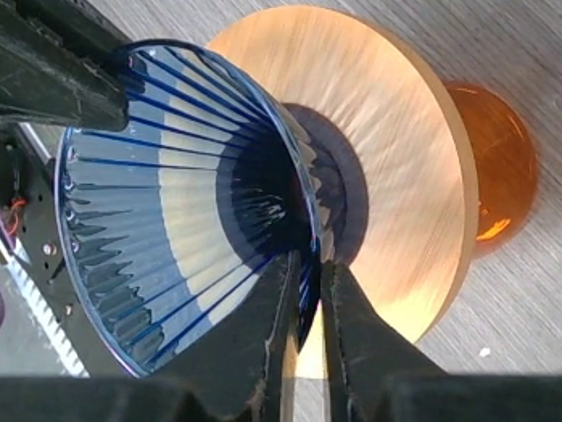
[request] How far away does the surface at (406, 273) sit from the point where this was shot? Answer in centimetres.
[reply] Approx. 18.1 cm
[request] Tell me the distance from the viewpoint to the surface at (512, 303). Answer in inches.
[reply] Approx. 12.1 in
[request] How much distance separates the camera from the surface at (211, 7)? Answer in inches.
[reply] Approx. 15.6 in
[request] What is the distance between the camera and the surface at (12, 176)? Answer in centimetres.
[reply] Approx. 53.3 cm
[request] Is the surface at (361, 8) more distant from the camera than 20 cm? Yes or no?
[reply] Yes
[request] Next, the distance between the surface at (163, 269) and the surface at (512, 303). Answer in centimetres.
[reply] Approx. 18.6 cm
